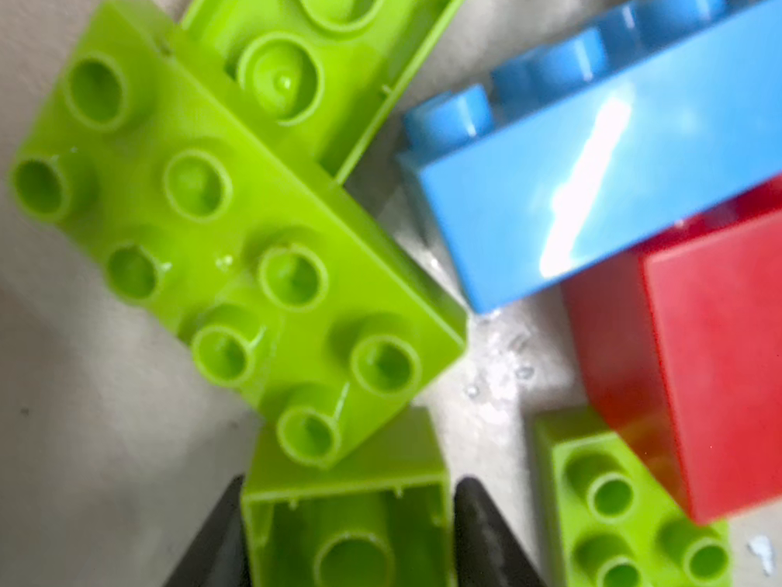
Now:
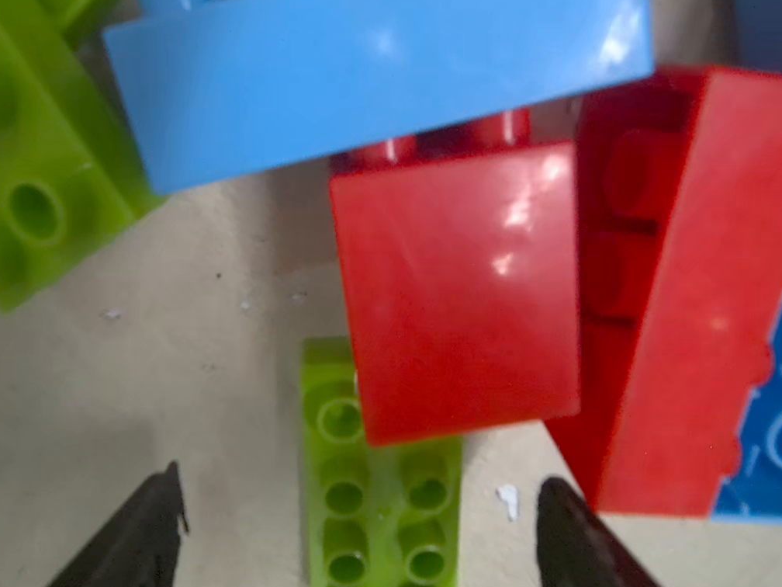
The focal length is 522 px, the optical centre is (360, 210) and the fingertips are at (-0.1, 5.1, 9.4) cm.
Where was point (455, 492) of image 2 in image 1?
[729, 555]
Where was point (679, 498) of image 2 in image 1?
out of view
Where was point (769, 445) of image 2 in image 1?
out of view
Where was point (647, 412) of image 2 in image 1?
out of view
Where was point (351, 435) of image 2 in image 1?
[621, 511]
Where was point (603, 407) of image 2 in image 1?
out of view
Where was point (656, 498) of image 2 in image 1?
out of view
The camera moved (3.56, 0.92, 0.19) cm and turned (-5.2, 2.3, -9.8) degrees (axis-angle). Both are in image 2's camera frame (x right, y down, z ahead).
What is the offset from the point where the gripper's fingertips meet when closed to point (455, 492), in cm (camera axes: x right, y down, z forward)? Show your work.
Match in image 1: (729, 555)
Lens distortion: small
With the camera's turn undone = (729, 555) rotated by (5.2, -2.3, 9.8) degrees = (625, 534)
Shift in x = 625 - 455 = 170 px
Pixels from centre = 625 - 360 = 265 px
Depth = (focal length * move right - pixels from centre * move ahead) / shift = (522 * 3.56 - 265 * 0.19) / 170 = (1858.32 - 50.35) / 170 = 1807.97 / 170 = 10.6 cm
Right of the camera ~ 1.9 cm
Down from the camera ~ 5.4 cm
Offset = (right, down, depth) - fingertips = (1.9, 5.4, 10.6) - (-0.1, 5.1, 9.4) = (2.0, 0.3, 1.2) cm
If I closed now, would that point be between the fingertips? maybe
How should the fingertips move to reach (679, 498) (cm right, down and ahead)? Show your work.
Match in image 1: out of view, so can't triangulate
Estimated depth ~ 8.2 cm
Right of the camera ~ 5.0 cm
Down from the camera ~ 4.2 cm
Offset = (right, down, depth) - fingertips = (5.0, 4.2, 8.2) - (-0.1, 5.1, 9.4) = (5.1, -0.9, -1.2) cm
If I closed now, would that point be between the fingertips? no
